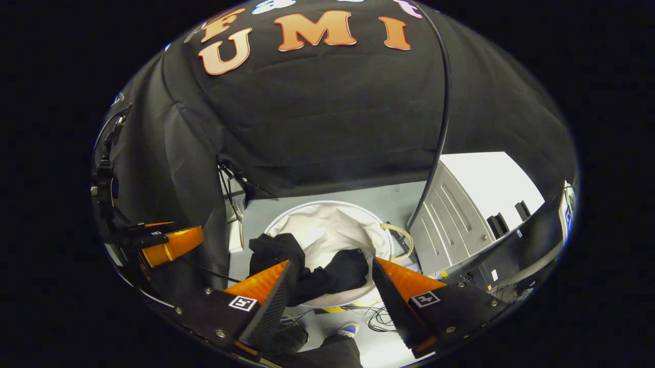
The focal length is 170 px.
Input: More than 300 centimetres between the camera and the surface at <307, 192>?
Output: no
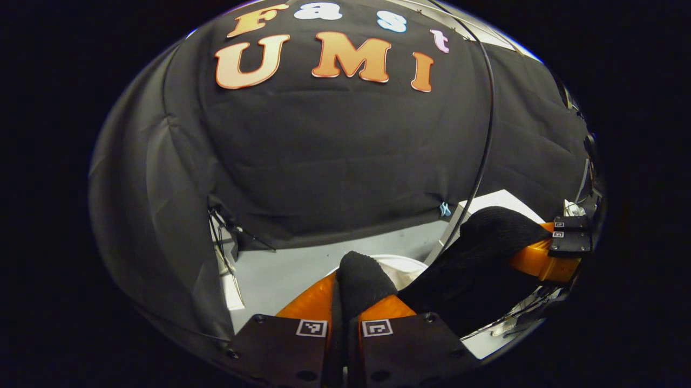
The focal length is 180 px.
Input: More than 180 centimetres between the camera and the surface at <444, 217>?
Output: no
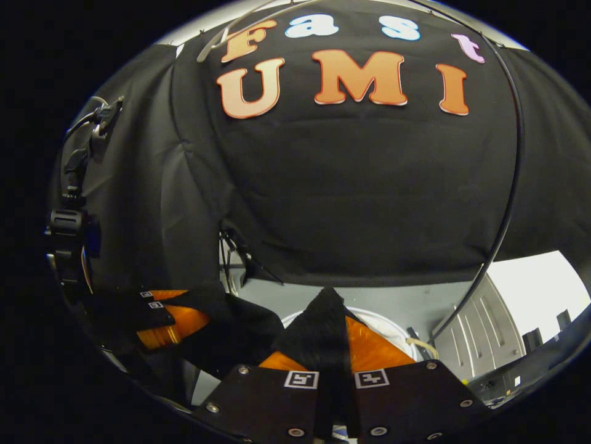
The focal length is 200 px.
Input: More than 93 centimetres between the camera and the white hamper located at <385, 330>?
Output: no
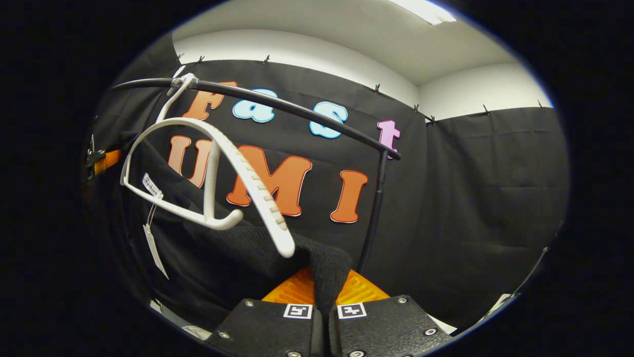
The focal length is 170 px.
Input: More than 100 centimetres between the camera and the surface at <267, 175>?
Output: no
